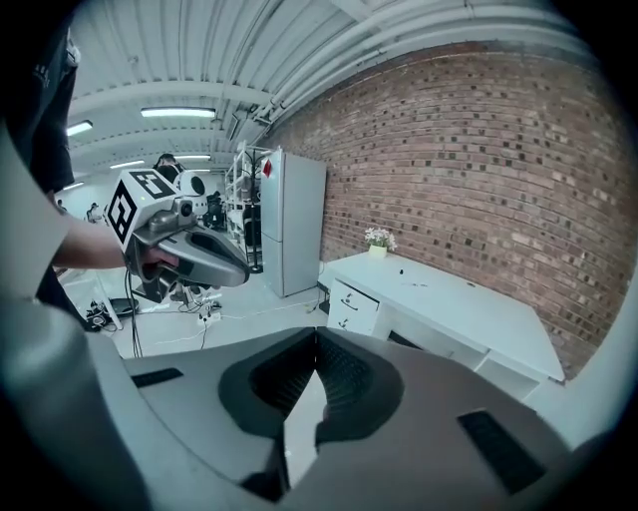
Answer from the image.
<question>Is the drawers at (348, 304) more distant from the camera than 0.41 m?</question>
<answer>yes</answer>
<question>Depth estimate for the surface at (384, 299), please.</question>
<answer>0.61 m</answer>
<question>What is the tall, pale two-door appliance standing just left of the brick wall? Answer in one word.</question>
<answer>Refrigerator</answer>
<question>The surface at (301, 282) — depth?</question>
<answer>1.85 m</answer>
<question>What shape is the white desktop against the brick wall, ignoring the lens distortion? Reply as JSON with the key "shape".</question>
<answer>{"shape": "rectangular"}</answer>
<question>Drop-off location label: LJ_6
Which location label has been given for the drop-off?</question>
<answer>The drop-off location label is LJ_6.</answer>
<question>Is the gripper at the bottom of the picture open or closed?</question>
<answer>Closed at the tips</answer>
